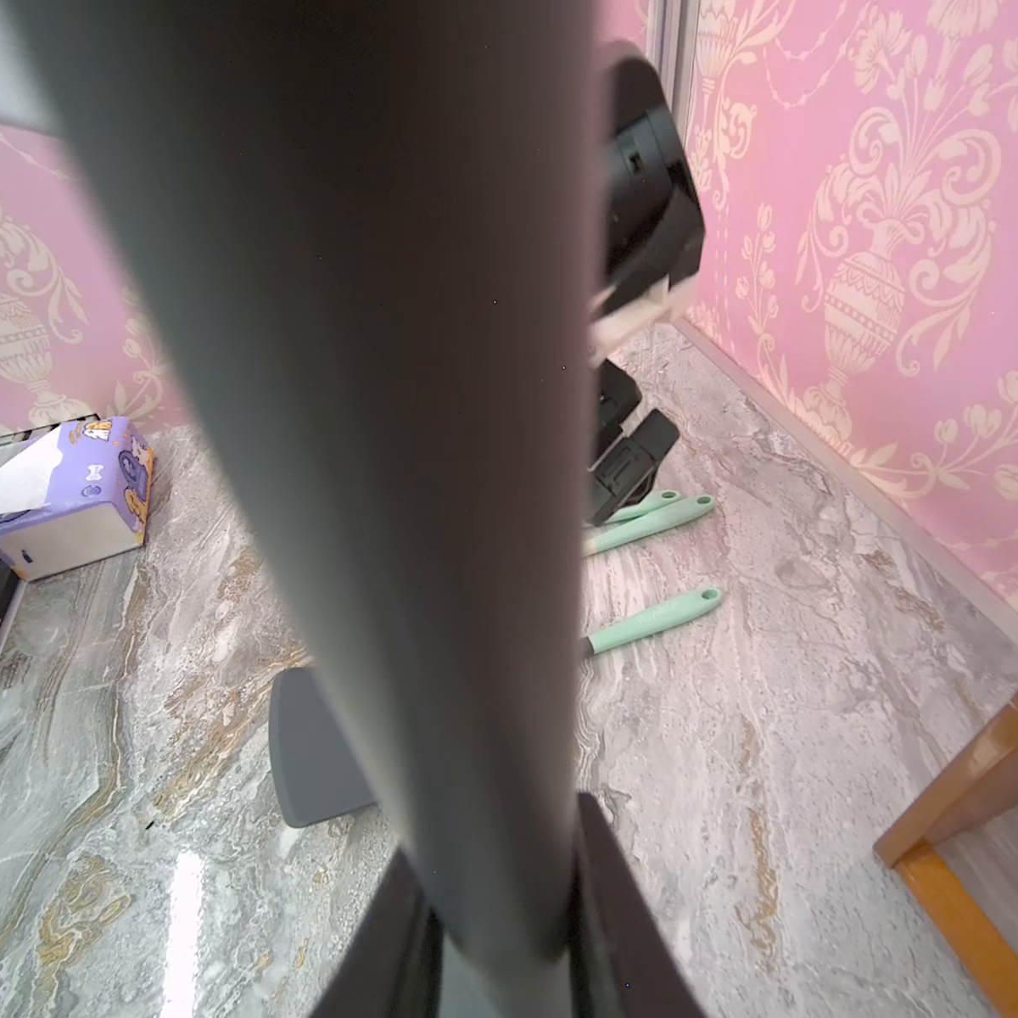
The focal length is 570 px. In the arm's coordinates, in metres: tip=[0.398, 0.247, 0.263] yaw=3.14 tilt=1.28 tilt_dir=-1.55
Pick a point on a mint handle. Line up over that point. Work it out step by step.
Mint handle: at (699, 602)
Going straight down, the gripper lands at: (503, 824)
Gap right in the image ≈ 0.129 m
Gap up in the image ≈ 0.226 m
Image right, in the arm's axes = (cos(yaw), sin(yaw)) = (cos(3.14), sin(3.14)) = (-1.000, 0.002)
Image up, in the arm's axes = (-sin(yaw), cos(yaw)) = (-0.002, -1.000)
Move = gap right × image right + gap up × image up = 0.129 × (-1.000, 0.002) + 0.226 × (-0.002, -1.000) = (-0.129, -0.226) m
Target = tip + move = (0.398, 0.247) + (-0.129, -0.226) = (0.269, 0.021) m
Length of the move = √((-0.129)² + (-0.226)²) = 0.260 m
Lined up before the move (within 0.02 m)? 0.260 ≥ 0.02, so no
